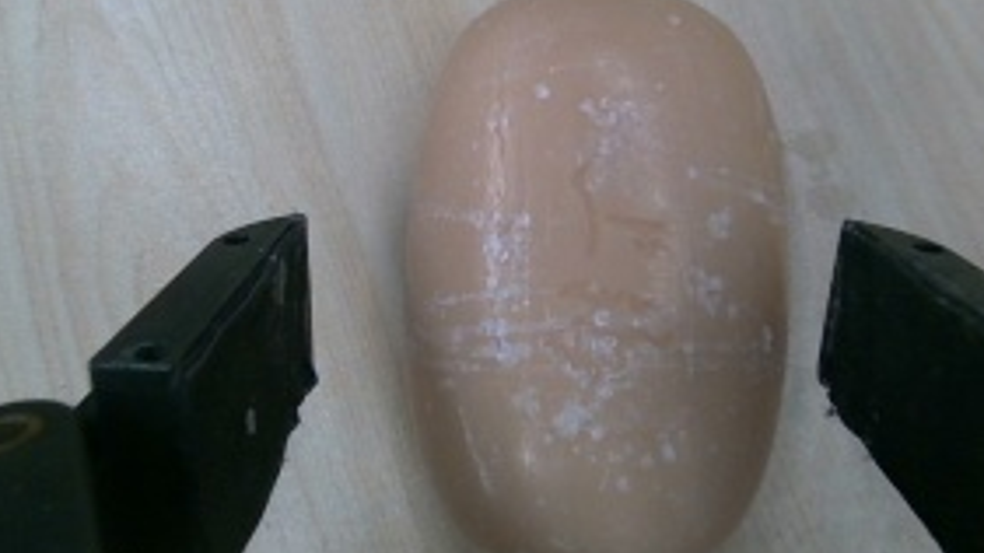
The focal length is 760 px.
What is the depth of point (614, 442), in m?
0.11
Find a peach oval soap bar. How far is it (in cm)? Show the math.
Pixel: (600, 309)
Opposite edges: (407, 281), (782, 281)
Size in the image = 782 - 407 = 375 px
Real size ≈ 5.6 cm
Depth = focal length * real size / size in the image = 760 * 5.6 / 375 = 11.3 cm
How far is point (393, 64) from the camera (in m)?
0.14
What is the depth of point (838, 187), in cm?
13.6
